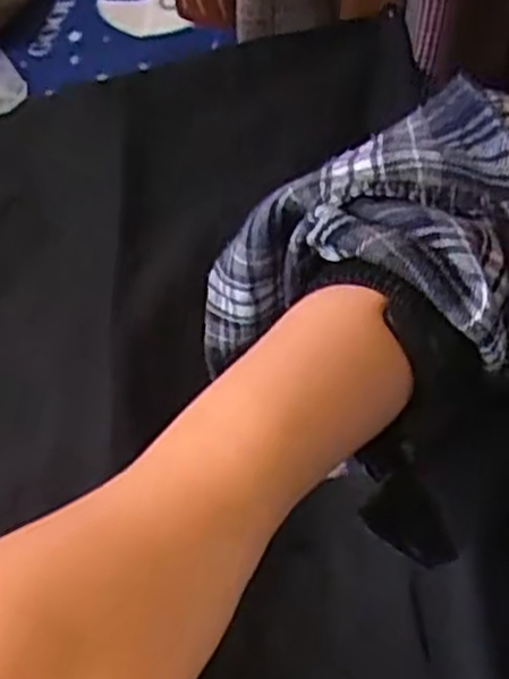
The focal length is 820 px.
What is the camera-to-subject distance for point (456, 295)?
23.8 centimetres

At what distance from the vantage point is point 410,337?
24.1cm

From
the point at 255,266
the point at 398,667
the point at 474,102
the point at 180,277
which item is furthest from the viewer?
the point at 180,277

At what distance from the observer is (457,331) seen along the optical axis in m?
0.241

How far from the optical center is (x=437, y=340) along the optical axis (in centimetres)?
24.2

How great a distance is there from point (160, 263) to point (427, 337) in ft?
1.272

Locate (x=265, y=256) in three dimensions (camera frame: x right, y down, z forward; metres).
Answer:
(0.004, -0.030, 0.298)

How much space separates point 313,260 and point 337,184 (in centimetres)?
2.6

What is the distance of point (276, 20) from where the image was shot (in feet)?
2.045

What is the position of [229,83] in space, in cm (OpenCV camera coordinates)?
(-2.1, -20.5, 67.0)

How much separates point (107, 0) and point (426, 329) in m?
0.620

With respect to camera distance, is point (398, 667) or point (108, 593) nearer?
point (108, 593)

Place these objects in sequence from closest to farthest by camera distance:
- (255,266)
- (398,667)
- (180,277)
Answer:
(255,266), (398,667), (180,277)

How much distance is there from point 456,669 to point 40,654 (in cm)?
25.3

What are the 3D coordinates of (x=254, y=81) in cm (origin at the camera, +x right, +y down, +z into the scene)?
(0.0, -20.6, 66.8)

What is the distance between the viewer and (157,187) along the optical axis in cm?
63.6

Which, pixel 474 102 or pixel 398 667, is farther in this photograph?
pixel 398 667

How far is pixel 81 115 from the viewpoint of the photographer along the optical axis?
2.068 feet

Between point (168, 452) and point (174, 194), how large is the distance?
0.465 metres

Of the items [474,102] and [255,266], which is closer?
[474,102]

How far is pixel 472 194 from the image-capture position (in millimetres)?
253

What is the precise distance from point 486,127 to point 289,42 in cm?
40.8

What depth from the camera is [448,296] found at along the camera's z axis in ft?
0.779
